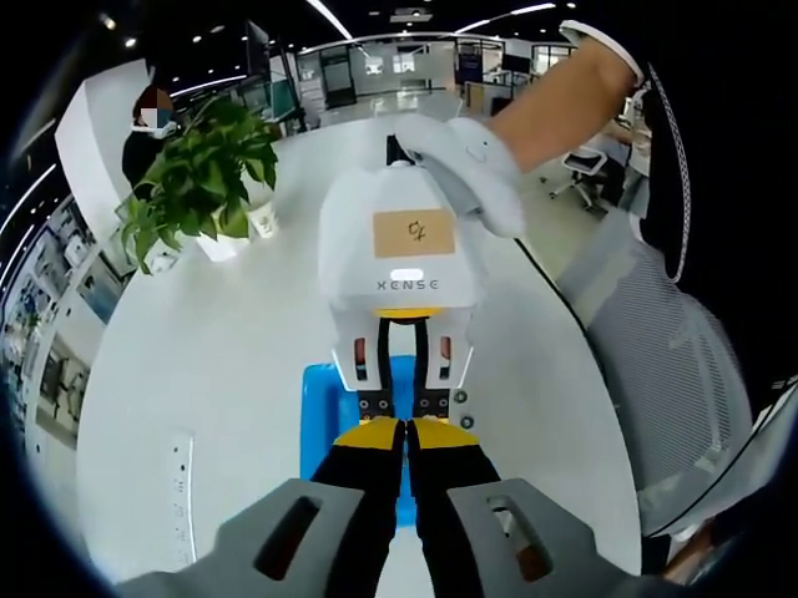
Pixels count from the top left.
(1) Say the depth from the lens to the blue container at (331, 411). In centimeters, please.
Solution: That's 27.6 cm.
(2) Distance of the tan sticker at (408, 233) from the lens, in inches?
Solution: Somewhere near 3.1 in.
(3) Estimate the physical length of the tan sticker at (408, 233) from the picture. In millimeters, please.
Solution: It measures roughly 25 mm.
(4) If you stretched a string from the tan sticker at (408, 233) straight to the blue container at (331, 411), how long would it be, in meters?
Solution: Straight line: 0.260 m.
